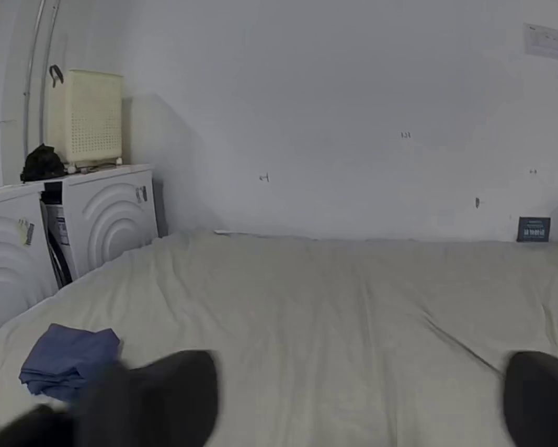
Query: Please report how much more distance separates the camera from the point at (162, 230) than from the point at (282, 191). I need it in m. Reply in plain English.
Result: Subtracting the depth of the point at (282, 191) from that of the point at (162, 230) gives 0.32 m.
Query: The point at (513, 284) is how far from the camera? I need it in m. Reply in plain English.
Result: The point at (513, 284) has a depth from the camera of 0.67 m.
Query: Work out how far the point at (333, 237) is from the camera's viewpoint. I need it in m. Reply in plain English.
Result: Relative to the camera, the point at (333, 237) sits at a depth of 1.36 m.
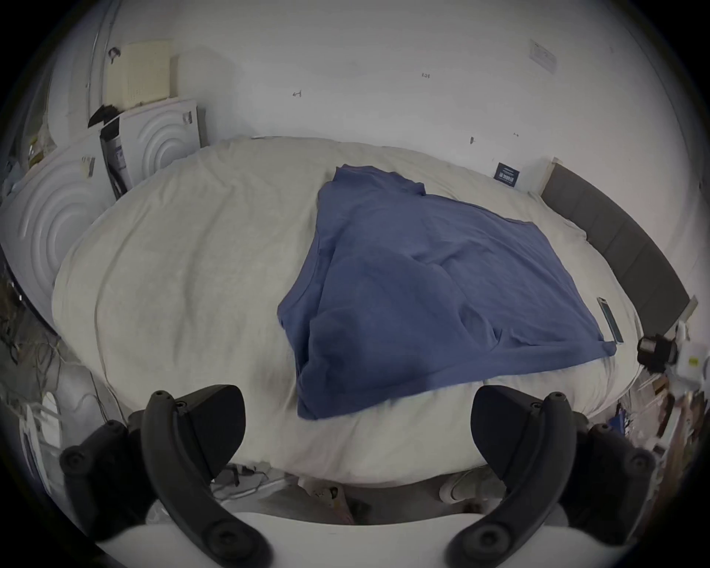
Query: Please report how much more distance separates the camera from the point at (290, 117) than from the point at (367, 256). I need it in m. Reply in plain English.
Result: Subtracting the depth of the point at (367, 256) from that of the point at (290, 117) gives 0.62 m.
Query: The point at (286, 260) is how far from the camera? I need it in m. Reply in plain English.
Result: The point at (286, 260) has a depth from the camera of 0.27 m.
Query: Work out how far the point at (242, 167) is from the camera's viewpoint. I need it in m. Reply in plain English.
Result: Relative to the camera, the point at (242, 167) sits at a depth of 0.50 m.
